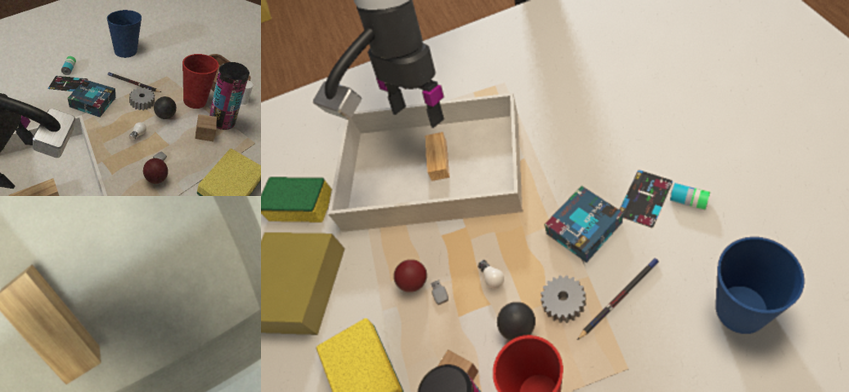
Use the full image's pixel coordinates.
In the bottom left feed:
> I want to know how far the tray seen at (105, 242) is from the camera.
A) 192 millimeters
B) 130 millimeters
A
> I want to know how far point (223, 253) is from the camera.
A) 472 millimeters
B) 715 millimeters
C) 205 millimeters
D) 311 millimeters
C
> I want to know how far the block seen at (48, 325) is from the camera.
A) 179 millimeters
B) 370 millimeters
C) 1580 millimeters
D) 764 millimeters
A
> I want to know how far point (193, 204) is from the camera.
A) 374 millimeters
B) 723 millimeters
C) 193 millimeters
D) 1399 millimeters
C
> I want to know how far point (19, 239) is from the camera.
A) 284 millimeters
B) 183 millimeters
B
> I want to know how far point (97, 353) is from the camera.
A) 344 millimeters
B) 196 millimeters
B
